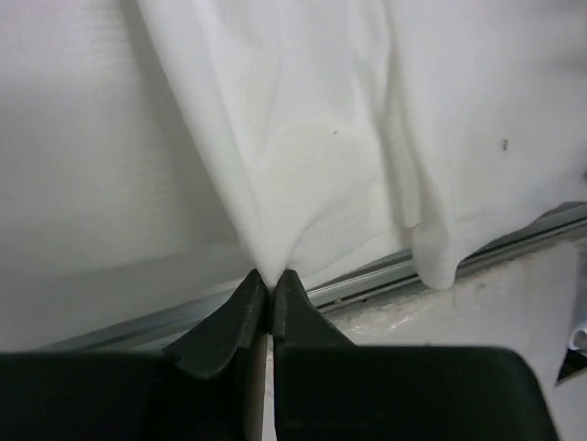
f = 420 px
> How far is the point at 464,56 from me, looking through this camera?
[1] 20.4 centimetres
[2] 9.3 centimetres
[1] 20.4 centimetres
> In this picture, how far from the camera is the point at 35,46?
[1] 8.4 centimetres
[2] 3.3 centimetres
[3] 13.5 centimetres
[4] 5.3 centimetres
[3] 13.5 centimetres
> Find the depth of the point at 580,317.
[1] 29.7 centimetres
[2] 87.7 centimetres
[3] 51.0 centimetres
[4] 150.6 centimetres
[1] 29.7 centimetres
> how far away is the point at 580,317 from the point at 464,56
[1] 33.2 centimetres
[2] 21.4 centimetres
[2] 21.4 centimetres
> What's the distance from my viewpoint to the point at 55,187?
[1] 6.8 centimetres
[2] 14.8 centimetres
[2] 14.8 centimetres
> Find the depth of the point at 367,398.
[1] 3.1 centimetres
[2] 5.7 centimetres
[1] 3.1 centimetres
